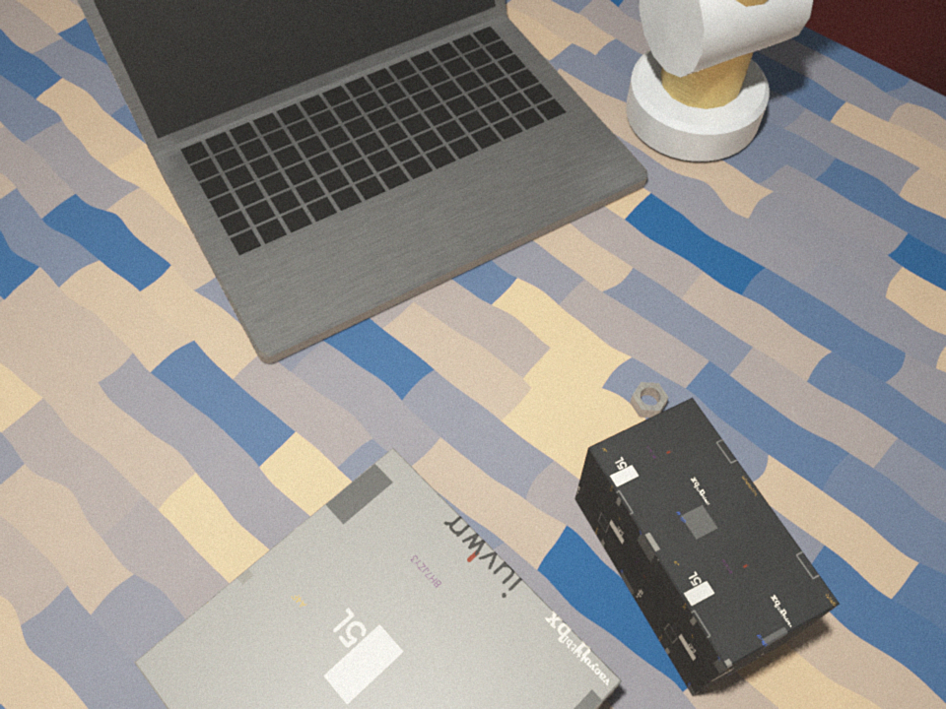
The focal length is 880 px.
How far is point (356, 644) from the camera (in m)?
0.435
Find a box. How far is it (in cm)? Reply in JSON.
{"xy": [377, 618], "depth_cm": 44.1}
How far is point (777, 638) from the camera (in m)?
0.400
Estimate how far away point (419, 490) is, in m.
0.476
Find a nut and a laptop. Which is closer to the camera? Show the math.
Nut: at (652, 392), depth ~ 54.4 cm
Laptop: at (353, 146), depth ~ 63.9 cm
Comparison: 54.4 < 63.9
Answer: nut
